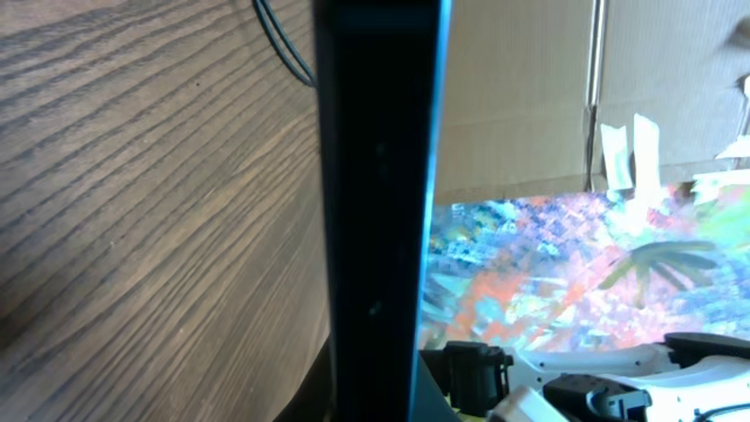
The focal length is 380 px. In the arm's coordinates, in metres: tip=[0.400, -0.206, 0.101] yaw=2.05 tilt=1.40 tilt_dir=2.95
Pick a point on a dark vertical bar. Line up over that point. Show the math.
Dark vertical bar: at (381, 39)
Spot straight below the gripper: (35, 351)
Error right in the image ≈ -0.069 m (as if seen from straight overhead; perspective puts the point's pixel right of the landing spot)
Error up in the image ≈ 0.025 m
Image right, in the arm's axes = (cos(yaw), sin(yaw)) = (cos(2.05), sin(2.05)) = (-0.461, 0.887)
Image up, in the arm's axes = (-sin(yaw), cos(yaw)) = (-0.887, -0.461)
Move = error right × image right + error up × image up = -0.069 × (-0.461, 0.887) + 0.025 × (-0.887, -0.461) = (0.010, -0.073) m
New position = tip + move = (0.400, -0.206) + (0.010, -0.073) = (0.410, -0.279) m
Distance to move = √(0.010² + (-0.073)²) = 0.074 m
Lined up before moving (within 0.02 m)? 0.074 ≥ 0.02, so no
